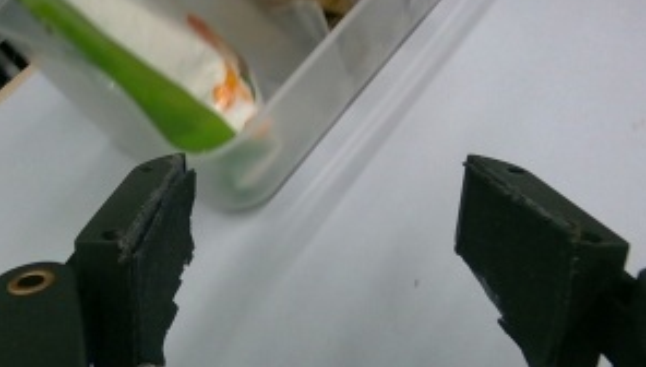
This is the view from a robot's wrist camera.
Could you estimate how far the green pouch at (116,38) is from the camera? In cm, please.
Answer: 14.5 cm.
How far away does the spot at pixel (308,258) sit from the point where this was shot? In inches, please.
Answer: 7.9 in.
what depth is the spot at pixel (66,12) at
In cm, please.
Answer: 13.6 cm.
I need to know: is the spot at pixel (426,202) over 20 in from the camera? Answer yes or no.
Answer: No.
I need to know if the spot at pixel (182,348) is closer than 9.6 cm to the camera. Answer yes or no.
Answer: No.
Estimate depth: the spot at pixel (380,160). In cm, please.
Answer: 22.1 cm.
